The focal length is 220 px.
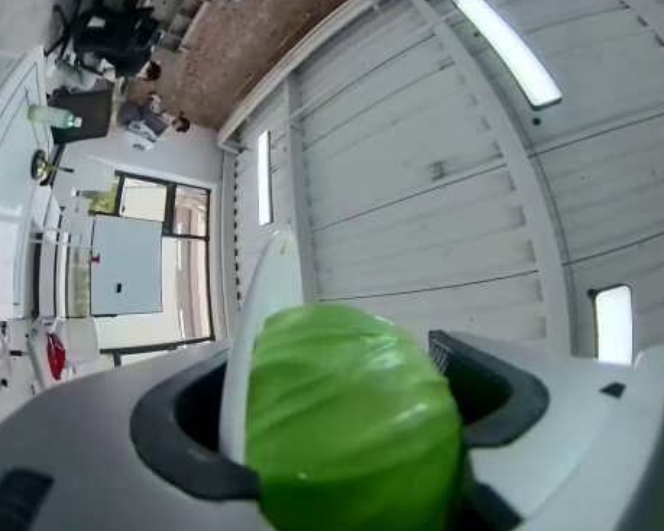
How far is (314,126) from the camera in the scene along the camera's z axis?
2.256 meters

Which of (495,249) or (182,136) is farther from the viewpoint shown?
(182,136)

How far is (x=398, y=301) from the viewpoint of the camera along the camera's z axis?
168.6 centimetres

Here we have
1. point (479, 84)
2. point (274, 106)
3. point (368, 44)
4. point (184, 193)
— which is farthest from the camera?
point (184, 193)

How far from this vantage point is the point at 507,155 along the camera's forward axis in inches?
43.47

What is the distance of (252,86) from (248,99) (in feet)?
0.720

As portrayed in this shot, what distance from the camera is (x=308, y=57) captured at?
92.79 inches

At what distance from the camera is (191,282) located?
3315 millimetres

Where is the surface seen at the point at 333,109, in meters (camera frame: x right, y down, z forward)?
(0.005, -1.738, 2.069)

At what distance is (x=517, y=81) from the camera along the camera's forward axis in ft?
3.076

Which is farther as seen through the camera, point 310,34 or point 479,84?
point 310,34

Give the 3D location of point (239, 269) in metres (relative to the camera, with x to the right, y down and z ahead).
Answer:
(-1.480, 0.094, 3.400)

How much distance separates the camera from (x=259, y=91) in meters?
2.502

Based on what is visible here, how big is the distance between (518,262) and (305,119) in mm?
2680

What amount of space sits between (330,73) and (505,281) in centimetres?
289.5

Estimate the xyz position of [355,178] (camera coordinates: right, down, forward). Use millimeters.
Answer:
(214, -803, 1914)

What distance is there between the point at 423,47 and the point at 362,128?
3.385 feet

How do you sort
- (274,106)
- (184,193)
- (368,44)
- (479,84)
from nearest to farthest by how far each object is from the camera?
(479,84) → (368,44) → (274,106) → (184,193)

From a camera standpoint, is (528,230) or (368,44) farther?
(368,44)

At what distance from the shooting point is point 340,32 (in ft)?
6.462

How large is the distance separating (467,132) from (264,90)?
2.754 meters

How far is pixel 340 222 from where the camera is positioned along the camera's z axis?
2036 mm

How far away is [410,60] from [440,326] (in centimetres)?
236.9
